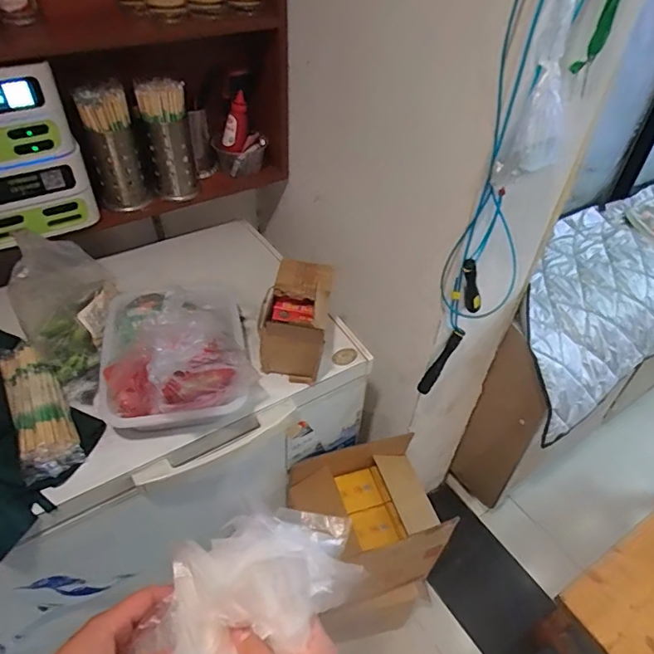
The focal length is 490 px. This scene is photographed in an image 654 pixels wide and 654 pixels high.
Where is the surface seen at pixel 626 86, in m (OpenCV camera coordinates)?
(0.770, -0.619, 1.260)

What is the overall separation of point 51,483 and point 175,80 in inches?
32.68

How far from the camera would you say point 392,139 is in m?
1.12

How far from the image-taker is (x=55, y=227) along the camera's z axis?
3.389 feet

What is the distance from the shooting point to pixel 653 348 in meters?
1.44

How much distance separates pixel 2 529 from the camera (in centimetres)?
74.7

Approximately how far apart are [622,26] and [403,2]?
459 mm

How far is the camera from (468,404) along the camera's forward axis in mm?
1391

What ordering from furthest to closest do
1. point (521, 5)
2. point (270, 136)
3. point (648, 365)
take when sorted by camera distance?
point (648, 365) → point (270, 136) → point (521, 5)

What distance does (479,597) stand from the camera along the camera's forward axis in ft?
5.31

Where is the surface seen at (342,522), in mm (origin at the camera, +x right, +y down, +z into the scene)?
(16, 199, 499)

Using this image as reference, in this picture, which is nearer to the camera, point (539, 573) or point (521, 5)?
point (521, 5)

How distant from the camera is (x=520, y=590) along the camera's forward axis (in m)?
1.57

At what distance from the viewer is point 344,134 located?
1.13m

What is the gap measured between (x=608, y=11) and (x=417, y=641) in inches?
60.20

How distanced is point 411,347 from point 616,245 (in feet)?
2.53

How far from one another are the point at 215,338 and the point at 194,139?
2.080ft

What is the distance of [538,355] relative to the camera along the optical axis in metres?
1.14

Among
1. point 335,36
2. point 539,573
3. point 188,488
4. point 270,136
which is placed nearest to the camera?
point 188,488

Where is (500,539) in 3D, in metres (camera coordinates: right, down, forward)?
(0.586, 0.714, 1.648)

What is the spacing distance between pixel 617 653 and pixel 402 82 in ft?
4.33

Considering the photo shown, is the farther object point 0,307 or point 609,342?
point 609,342

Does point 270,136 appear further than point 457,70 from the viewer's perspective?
Yes
